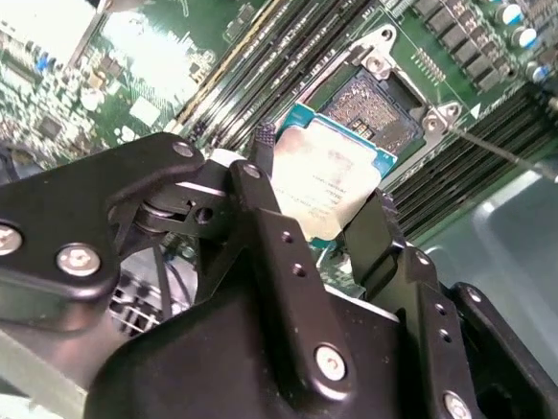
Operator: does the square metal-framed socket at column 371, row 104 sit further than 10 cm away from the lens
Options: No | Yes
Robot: Yes
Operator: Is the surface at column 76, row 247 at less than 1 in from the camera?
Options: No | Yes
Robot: No
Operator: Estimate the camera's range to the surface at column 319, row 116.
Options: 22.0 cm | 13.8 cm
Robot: 13.8 cm
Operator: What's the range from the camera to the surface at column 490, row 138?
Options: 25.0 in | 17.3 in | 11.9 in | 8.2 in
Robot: 8.2 in
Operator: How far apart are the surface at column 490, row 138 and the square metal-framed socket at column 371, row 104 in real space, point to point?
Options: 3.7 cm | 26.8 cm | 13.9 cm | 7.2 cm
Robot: 7.2 cm
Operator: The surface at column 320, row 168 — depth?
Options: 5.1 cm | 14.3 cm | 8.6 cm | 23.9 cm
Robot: 14.3 cm
